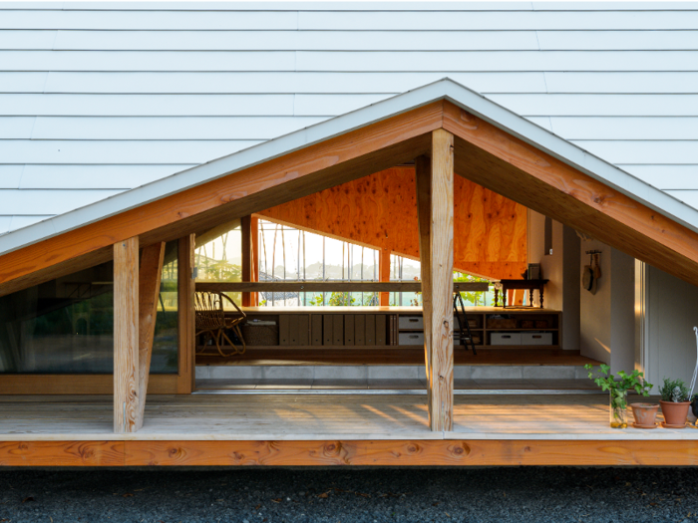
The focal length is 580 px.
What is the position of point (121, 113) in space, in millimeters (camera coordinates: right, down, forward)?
(-1328, -866, 3377)

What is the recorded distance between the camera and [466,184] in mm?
8016

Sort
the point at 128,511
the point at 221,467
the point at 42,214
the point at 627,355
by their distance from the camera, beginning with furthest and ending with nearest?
the point at 627,355 → the point at 221,467 → the point at 128,511 → the point at 42,214

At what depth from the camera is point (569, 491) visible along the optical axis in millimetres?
4059

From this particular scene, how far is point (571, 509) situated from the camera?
3.75 metres

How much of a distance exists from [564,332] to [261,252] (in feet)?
19.0

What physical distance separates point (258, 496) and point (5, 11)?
11.7 feet

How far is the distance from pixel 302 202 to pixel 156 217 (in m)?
5.39

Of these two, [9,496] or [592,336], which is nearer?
[9,496]

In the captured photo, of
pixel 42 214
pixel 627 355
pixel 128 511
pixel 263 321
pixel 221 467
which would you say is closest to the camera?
pixel 42 214

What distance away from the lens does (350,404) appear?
424 cm

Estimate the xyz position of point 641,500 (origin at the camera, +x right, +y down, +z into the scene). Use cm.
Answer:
(196, 160, 388)

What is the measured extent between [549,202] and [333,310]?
142 inches

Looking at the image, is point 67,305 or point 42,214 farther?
point 67,305

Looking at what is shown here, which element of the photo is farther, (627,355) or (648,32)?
(627,355)

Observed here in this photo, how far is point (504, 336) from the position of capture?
271 inches

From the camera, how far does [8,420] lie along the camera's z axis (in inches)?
146

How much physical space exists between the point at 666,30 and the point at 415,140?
1738 millimetres

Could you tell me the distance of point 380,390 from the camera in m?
4.85

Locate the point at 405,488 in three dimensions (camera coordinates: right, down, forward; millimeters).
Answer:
(400, 1614, 4113)

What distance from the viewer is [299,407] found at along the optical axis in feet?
13.6

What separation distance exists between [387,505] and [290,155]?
235 centimetres

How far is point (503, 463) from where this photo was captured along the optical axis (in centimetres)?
332
